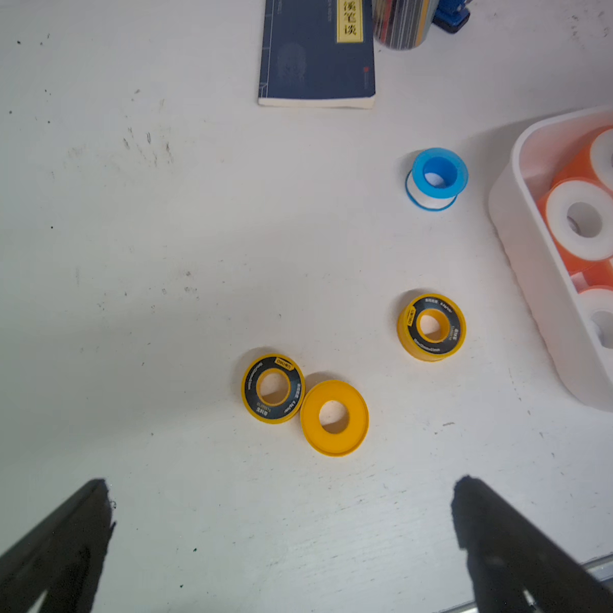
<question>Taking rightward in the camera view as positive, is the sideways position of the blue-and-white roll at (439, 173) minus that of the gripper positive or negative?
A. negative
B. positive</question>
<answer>B.</answer>
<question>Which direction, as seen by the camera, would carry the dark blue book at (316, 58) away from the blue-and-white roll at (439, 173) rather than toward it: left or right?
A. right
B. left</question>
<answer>B.</answer>
